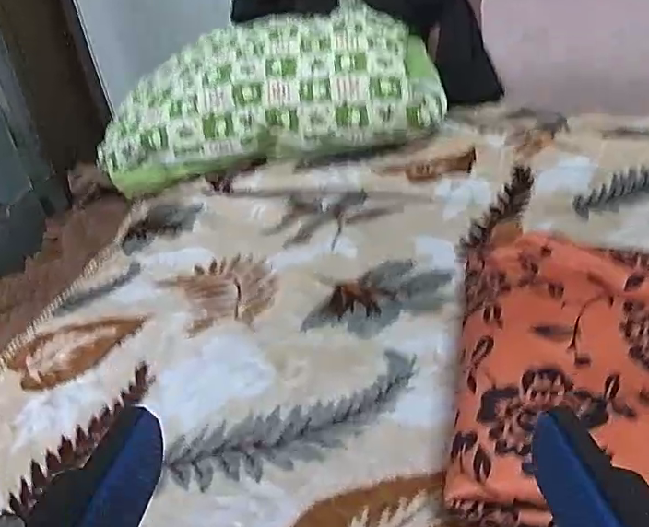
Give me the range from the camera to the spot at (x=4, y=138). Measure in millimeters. 1084
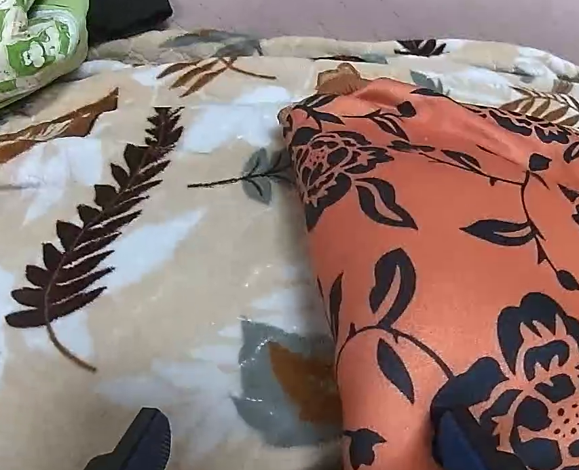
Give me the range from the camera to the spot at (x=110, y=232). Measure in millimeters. 229
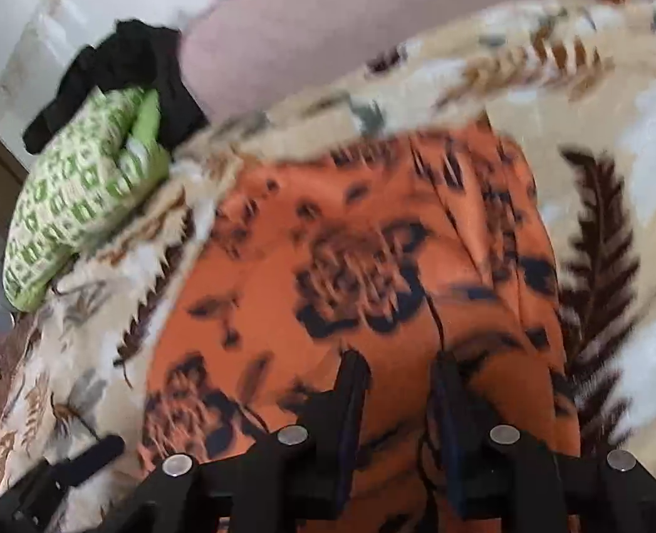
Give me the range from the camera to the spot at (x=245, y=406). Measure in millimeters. 160
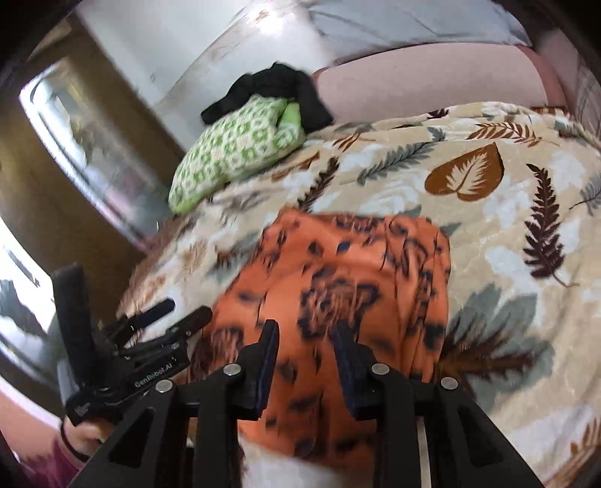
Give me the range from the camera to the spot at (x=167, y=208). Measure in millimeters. 1093
